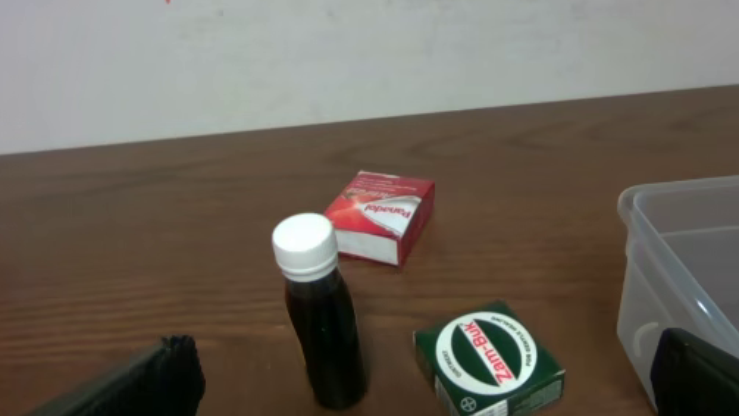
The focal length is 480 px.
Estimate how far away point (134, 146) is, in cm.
59.8
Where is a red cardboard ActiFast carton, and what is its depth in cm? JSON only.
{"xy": [379, 210], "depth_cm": 37.5}
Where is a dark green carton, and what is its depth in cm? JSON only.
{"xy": [494, 375], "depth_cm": 25.0}
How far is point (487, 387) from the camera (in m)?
0.245
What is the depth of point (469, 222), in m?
0.413
